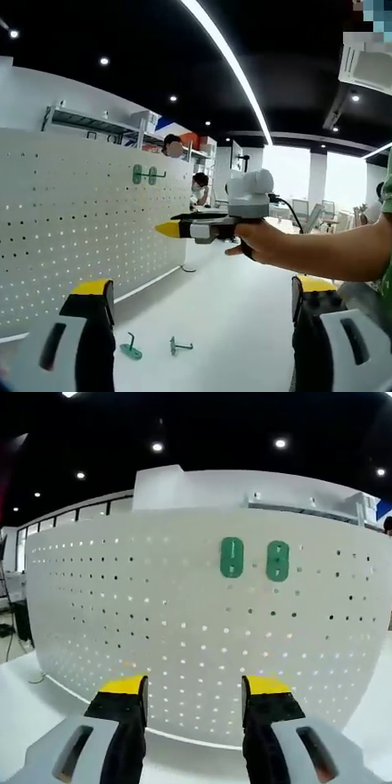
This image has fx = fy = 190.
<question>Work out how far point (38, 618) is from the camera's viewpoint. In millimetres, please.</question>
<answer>319 millimeters</answer>
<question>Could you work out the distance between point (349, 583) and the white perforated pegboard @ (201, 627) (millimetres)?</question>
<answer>193 millimeters</answer>
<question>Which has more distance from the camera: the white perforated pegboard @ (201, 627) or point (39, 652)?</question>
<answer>point (39, 652)</answer>
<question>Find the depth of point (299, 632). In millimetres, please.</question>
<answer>194 millimeters</answer>
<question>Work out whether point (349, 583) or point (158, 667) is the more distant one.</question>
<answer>point (158, 667)</answer>
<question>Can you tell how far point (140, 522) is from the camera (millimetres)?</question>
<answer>226 millimeters</answer>
